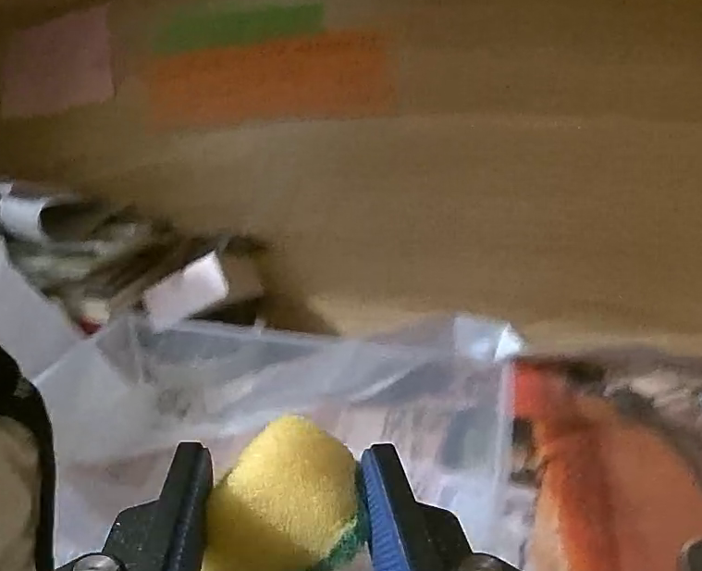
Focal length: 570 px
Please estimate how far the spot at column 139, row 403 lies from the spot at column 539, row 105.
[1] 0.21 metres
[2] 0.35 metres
2
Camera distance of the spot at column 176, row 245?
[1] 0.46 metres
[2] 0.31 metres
1
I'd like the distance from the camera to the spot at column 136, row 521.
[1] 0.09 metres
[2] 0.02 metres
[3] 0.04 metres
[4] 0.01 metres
1
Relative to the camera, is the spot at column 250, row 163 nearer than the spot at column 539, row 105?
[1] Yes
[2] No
2
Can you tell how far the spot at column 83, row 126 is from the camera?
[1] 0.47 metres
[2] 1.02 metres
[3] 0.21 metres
1
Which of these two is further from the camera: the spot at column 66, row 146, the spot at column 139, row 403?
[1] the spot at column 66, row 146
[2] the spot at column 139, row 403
1
